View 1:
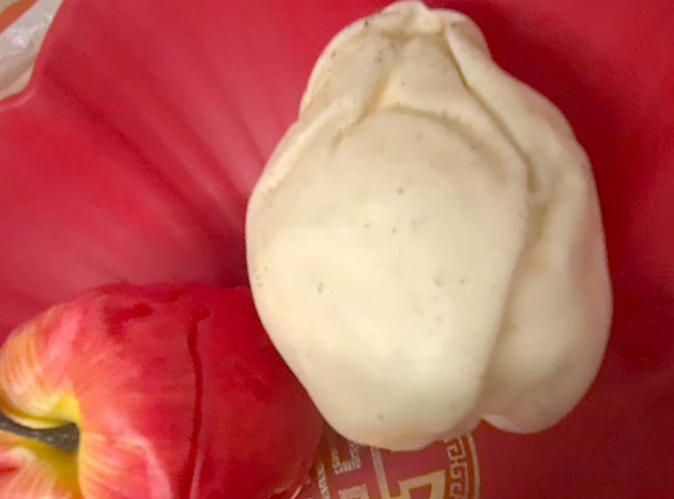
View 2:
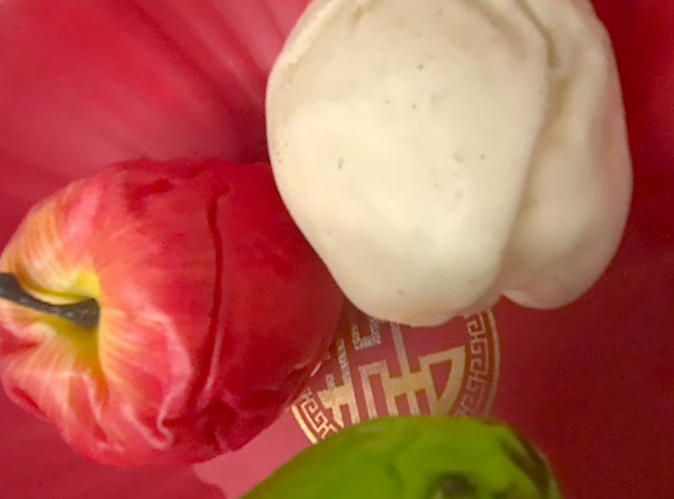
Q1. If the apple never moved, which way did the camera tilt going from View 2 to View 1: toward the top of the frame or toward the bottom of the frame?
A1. Toward the top of the frame

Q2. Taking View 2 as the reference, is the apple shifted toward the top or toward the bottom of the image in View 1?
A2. Toward the bottom

